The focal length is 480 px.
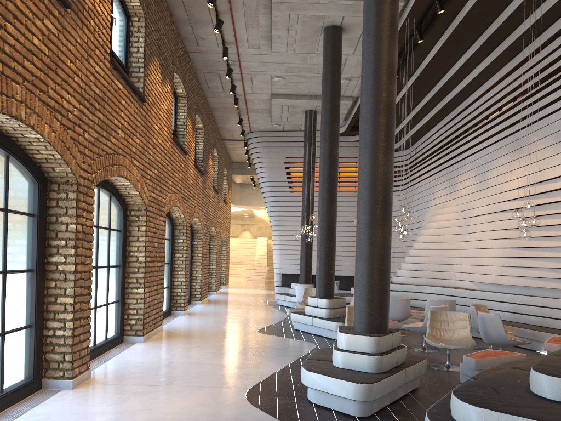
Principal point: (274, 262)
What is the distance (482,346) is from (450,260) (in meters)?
3.35

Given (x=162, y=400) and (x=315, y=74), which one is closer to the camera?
(x=162, y=400)

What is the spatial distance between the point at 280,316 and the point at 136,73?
6784 mm

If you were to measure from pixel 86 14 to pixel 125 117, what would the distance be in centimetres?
161

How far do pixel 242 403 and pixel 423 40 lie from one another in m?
7.96

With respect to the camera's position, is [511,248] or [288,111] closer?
[511,248]

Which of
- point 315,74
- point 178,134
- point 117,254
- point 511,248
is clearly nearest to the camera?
point 117,254

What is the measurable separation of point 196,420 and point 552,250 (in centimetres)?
697

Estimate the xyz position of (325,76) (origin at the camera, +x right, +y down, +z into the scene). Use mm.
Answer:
(981, -3636, 9432)

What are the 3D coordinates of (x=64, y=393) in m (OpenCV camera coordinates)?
(-2.17, 1.35, 4.98)

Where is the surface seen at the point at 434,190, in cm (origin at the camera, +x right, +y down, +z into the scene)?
(443, -200, 1339)

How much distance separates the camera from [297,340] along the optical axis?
28.3 ft

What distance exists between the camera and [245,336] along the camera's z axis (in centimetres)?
894

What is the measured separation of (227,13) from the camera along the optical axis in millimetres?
9320

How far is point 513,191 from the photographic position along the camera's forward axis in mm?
9036

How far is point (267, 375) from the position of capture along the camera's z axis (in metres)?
6.01

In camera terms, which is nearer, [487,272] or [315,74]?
[487,272]

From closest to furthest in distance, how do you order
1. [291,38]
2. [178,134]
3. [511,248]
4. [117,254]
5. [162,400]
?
[162,400] < [117,254] < [511,248] < [291,38] < [178,134]

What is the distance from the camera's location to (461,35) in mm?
9135

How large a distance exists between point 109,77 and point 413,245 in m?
9.23

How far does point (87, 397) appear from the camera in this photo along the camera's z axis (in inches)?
192

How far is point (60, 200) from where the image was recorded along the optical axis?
16.8 feet

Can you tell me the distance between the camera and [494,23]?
27.9 feet
